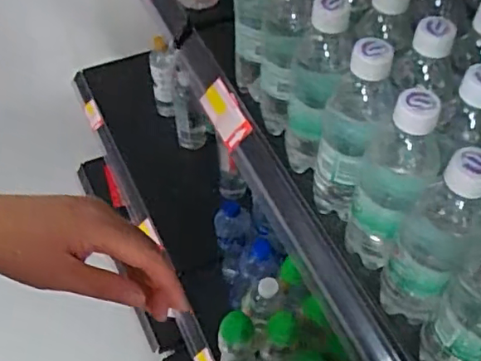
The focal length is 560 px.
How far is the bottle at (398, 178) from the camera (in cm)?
46.8
